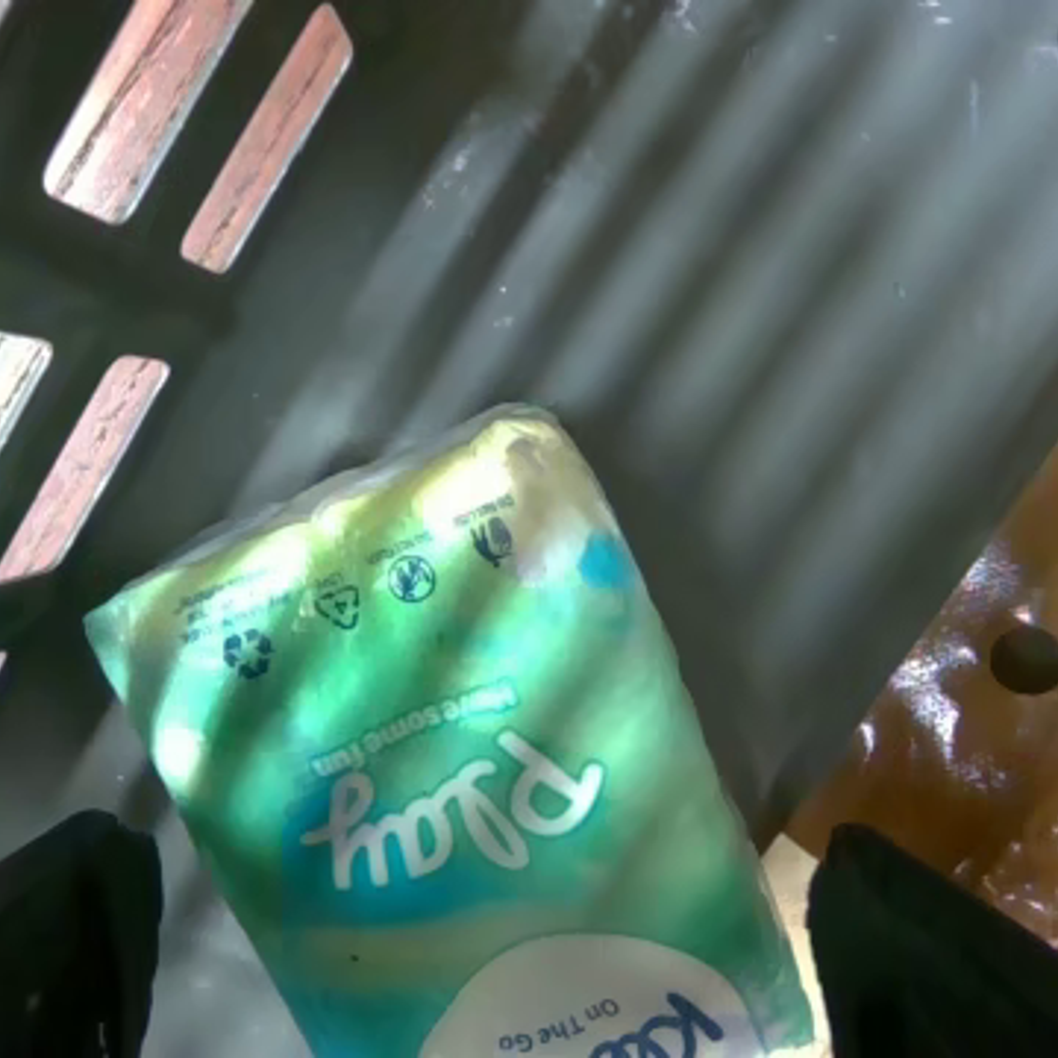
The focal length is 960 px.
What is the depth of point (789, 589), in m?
0.120
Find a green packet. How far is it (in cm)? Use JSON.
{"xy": [395, 674], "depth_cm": 9.1}
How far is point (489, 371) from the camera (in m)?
0.116
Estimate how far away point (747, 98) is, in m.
0.111
